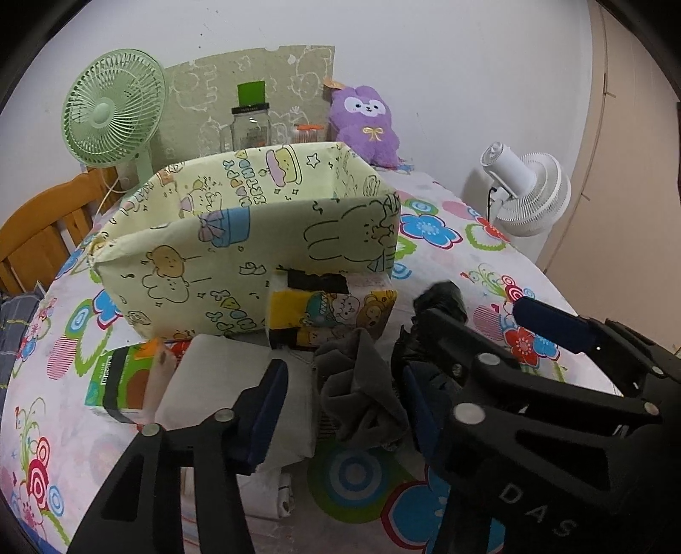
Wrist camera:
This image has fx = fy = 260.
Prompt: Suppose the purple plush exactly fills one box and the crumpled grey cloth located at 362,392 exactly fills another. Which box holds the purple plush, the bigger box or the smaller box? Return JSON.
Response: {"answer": "the bigger box"}

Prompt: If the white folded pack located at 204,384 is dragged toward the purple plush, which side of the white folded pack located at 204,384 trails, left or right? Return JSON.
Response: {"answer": "left"}

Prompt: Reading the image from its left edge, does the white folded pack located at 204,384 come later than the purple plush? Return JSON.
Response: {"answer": "no"}

